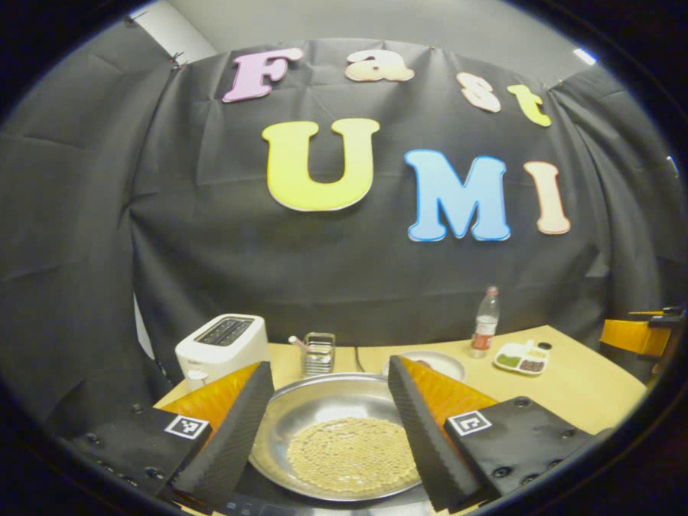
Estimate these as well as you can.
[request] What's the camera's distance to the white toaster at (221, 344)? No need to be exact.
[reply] Roughly 40 centimeters.
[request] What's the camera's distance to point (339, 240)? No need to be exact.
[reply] Roughly 70 centimeters.
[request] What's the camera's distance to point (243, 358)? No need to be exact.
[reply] Roughly 41 centimeters.
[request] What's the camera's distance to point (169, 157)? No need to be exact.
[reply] Roughly 64 centimeters.
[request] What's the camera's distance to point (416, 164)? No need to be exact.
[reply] Roughly 70 centimeters.
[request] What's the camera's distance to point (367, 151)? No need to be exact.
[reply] Roughly 68 centimeters.
